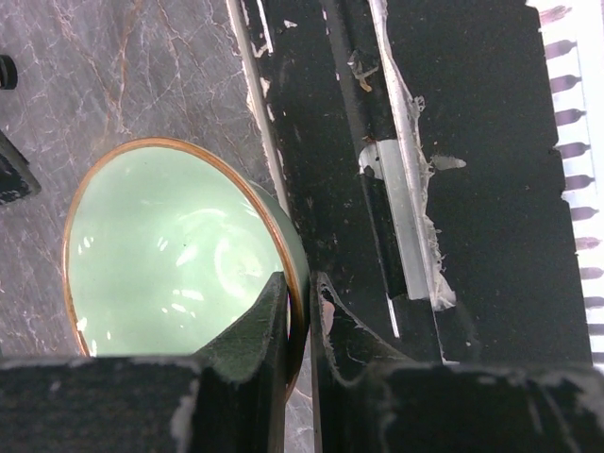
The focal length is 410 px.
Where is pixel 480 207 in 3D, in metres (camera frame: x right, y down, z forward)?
(0.067, -0.007, 0.151)

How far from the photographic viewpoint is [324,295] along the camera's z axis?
0.116m

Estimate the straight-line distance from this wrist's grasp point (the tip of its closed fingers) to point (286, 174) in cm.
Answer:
6.3

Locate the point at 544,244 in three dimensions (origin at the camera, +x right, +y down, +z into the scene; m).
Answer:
(0.086, 0.007, 0.144)

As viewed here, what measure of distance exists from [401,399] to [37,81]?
325 mm

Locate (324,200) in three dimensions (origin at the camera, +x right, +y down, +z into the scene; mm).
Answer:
(10, -12, 187)

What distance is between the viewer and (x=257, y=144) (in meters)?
0.199

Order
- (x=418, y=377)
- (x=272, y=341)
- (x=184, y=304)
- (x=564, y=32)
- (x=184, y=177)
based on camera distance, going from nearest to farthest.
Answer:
1. (x=418, y=377)
2. (x=272, y=341)
3. (x=564, y=32)
4. (x=184, y=177)
5. (x=184, y=304)

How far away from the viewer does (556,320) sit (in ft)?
0.484

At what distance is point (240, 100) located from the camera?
197 mm

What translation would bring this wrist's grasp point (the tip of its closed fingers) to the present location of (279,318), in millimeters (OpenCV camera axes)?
(-4, 4, -49)

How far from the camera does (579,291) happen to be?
142 mm

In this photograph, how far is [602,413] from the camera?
3.2 cm

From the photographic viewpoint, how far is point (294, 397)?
7.7 cm

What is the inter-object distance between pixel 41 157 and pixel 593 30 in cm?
32.6

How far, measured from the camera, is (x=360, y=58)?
0.162 meters

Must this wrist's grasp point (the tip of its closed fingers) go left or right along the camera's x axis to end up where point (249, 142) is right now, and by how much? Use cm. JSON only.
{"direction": "left", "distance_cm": 2.5}

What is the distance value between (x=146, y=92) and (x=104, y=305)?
4.63 inches

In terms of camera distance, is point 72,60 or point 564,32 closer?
point 564,32

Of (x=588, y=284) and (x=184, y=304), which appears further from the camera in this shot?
(x=184, y=304)

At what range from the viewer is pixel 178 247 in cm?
18.8

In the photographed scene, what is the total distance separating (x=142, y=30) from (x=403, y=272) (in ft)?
0.603

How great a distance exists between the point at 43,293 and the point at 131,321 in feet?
0.669

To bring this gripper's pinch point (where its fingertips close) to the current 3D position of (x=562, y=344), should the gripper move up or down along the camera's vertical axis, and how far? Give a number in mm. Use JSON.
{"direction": "down", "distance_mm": 25}

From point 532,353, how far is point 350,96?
0.124 metres

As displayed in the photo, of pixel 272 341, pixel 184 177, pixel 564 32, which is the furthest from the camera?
pixel 184 177

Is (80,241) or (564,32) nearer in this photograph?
(564,32)
